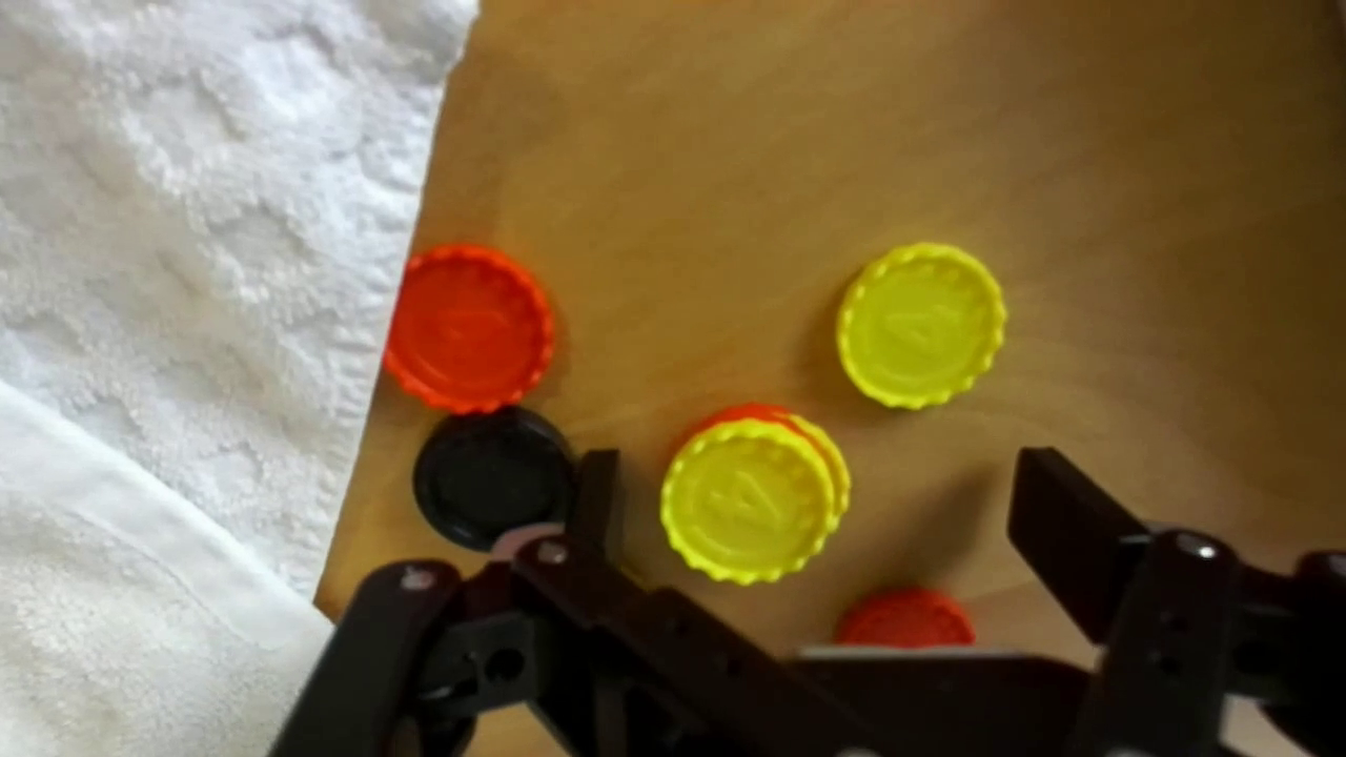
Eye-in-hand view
Is the breadth of the black disc located at [495, 478] smaller than 7 centimetres? Return a boolean.
=> true
Any idea how wide the loose yellow disc located at [920, 327] is?
=> roughly 3.2 centimetres
Say the depth of the red disc located at [468, 327].
=> roughly 14.0 centimetres
